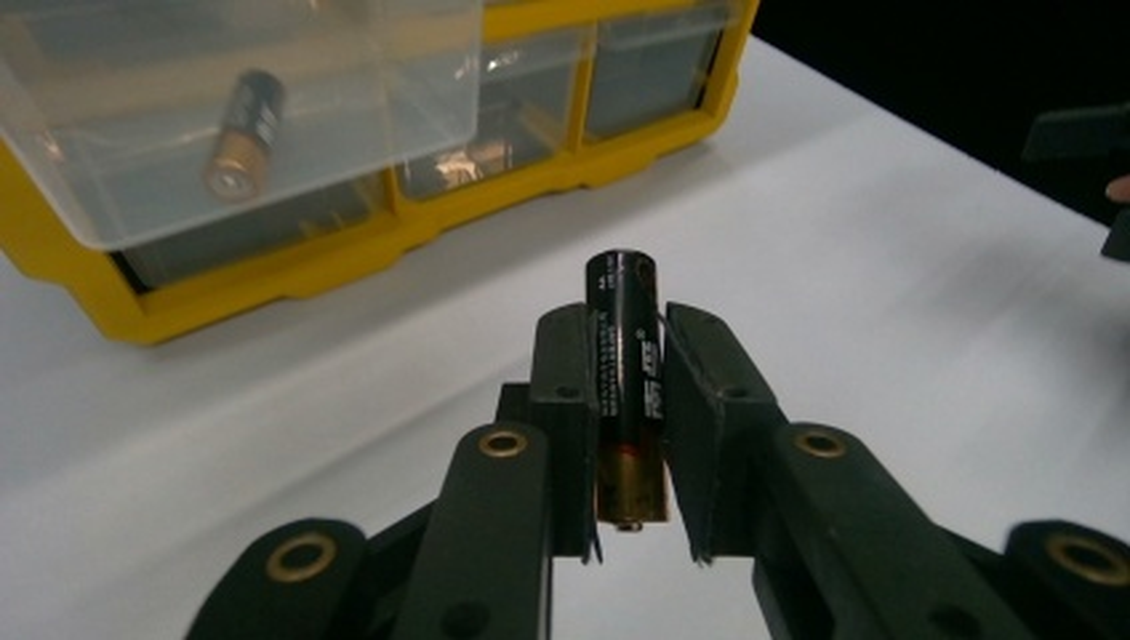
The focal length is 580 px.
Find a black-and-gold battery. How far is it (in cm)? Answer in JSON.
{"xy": [251, 116], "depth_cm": 14.5}
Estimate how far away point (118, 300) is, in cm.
23.1
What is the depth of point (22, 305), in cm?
26.8
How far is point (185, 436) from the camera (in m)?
0.24
